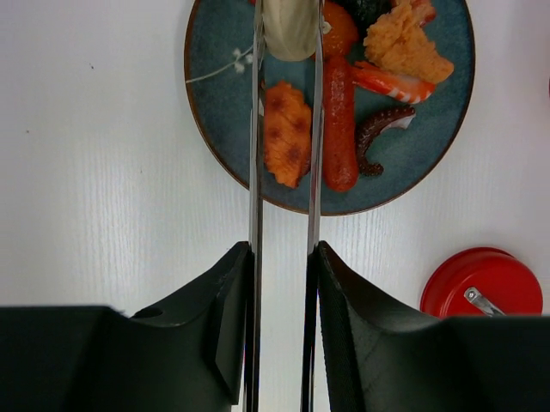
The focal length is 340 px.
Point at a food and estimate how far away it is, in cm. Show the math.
Location: (287, 116)
Endpoints: (286, 185), (288, 83)
Size in the image = √((288 - 286)² + (185 - 83)²) = 102 px
Physical size ≈ 7.4 cm
Depth = focal length · physical size / size in the image = 340 · 7.4 / 102 = 24.7 cm
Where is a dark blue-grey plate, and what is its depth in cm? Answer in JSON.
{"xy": [220, 23], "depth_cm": 23.3}
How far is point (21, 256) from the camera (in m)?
0.27
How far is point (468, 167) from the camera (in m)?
0.29
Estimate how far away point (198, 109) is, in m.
0.24
